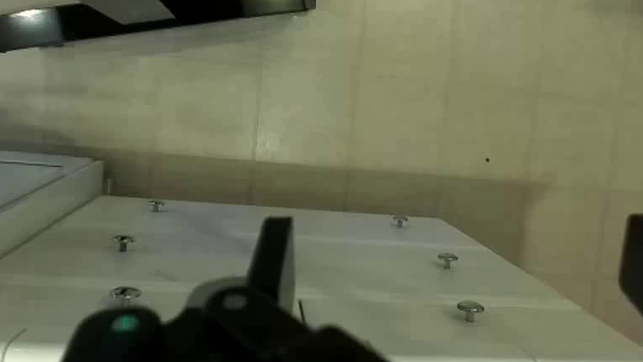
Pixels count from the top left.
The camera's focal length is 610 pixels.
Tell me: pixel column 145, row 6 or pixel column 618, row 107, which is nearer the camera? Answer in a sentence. Looking at pixel column 145, row 6 and pixel column 618, row 107, the camera sits closer to pixel column 145, row 6.
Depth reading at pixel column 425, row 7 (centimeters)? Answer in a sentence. The distance from the camera to pixel column 425, row 7 is 141 centimetres.
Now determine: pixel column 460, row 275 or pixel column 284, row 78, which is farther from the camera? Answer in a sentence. For pixel column 460, row 275 versus pixel column 284, row 78, the deeper object is pixel column 284, row 78.
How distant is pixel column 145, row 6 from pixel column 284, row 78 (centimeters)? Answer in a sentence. The actual distance between pixel column 284, row 78 and pixel column 145, row 6 is close to 44 centimetres.
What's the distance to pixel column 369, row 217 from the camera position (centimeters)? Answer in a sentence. The camera's distance to pixel column 369, row 217 comes out to 129 centimetres.
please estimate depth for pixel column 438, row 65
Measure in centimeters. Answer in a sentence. Pixel column 438, row 65 has a depth from the camera of 143 centimetres.
